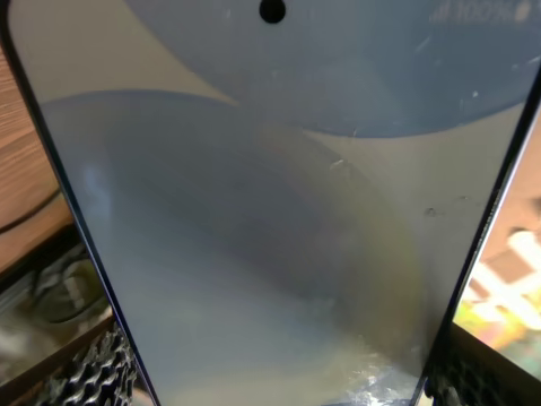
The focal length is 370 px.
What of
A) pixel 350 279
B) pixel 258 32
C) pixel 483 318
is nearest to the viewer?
pixel 258 32

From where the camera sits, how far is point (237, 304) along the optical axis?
77mm

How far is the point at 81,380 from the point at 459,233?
0.248 ft

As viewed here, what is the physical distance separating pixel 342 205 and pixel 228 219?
20 millimetres

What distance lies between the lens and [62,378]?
65 mm

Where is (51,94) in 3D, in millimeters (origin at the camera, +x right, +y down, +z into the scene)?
(-33, -17, 57)

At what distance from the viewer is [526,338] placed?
1.01 metres

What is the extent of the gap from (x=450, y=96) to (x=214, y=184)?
40 mm

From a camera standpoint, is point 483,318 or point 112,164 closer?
point 112,164

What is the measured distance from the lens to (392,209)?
0.06 meters

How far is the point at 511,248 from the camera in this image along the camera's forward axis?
90.1cm

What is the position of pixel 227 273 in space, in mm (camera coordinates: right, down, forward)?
(-8, 14, 73)

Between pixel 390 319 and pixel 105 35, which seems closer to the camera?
pixel 105 35

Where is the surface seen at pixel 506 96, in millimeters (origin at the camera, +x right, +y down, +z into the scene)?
(35, -16, 52)

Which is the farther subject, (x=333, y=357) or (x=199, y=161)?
(x=333, y=357)

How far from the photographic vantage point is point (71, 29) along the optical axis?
0.05 m

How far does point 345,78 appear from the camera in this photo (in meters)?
0.05

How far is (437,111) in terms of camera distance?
0.05m

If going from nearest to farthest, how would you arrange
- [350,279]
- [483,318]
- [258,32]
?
[258,32]
[350,279]
[483,318]

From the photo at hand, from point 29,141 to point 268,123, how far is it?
293mm

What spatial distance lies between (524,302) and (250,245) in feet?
3.81

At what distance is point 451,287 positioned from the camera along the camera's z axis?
0.232ft

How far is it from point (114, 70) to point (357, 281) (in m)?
0.06
